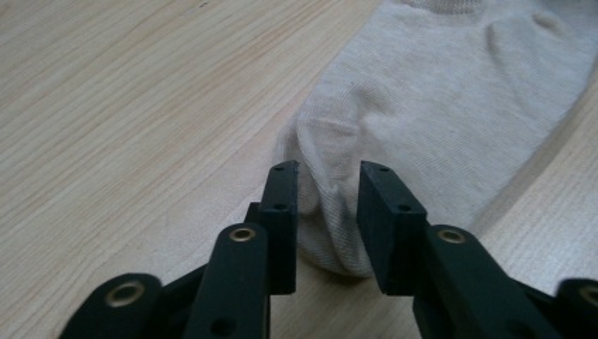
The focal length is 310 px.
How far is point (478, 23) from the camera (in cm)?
13.9
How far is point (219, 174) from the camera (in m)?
0.13
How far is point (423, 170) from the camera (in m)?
0.10
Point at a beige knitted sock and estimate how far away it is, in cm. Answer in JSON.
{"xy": [447, 91], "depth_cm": 11.8}
